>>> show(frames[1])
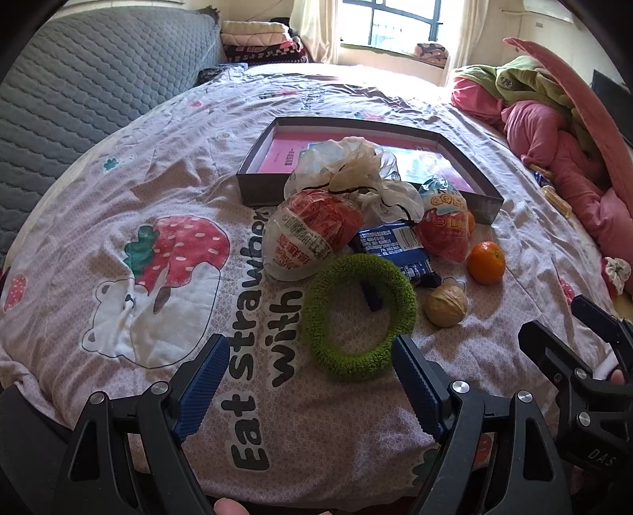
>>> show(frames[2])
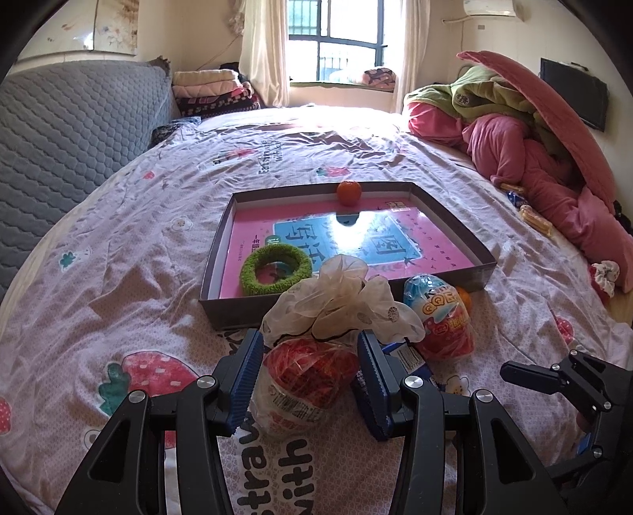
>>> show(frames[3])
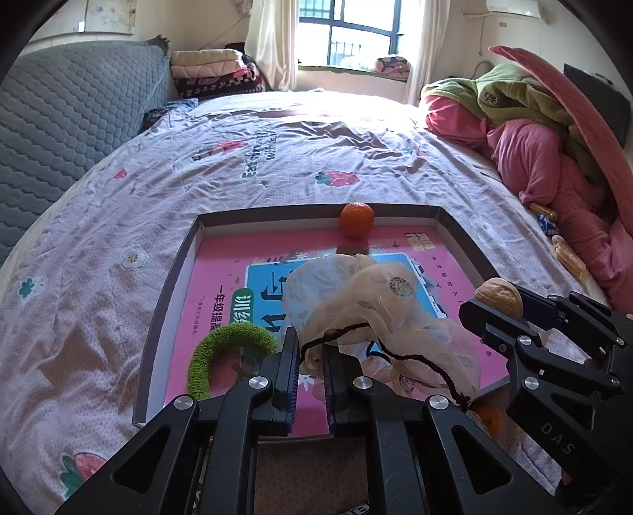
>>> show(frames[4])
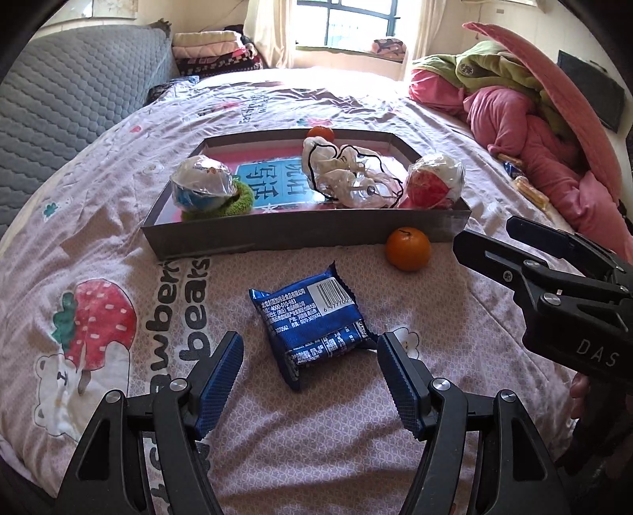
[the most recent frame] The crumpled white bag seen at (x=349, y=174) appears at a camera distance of 0.20 metres.
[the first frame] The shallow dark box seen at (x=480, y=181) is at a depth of 0.26 metres.
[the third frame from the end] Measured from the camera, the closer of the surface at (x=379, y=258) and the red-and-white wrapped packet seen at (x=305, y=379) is the red-and-white wrapped packet seen at (x=305, y=379).
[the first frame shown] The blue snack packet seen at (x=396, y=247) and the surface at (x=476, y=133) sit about 0.59 metres from each other.
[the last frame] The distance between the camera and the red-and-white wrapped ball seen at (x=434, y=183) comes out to 0.18 metres.
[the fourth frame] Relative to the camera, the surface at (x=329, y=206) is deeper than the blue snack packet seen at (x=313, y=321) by 0.09 metres.
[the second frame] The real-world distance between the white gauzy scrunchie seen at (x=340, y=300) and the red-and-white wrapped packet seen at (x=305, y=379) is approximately 0.05 metres.
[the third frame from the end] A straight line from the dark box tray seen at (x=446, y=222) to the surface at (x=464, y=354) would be 0.21 metres long.
